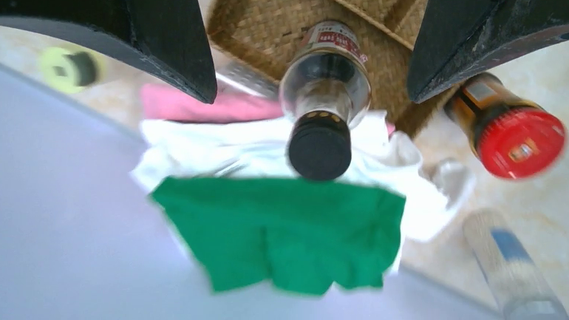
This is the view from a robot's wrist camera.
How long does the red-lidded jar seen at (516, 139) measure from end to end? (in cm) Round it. About 11 centimetres.
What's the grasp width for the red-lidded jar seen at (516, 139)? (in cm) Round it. About 6 centimetres.
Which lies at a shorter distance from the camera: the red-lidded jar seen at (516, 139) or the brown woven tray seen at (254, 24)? The red-lidded jar.
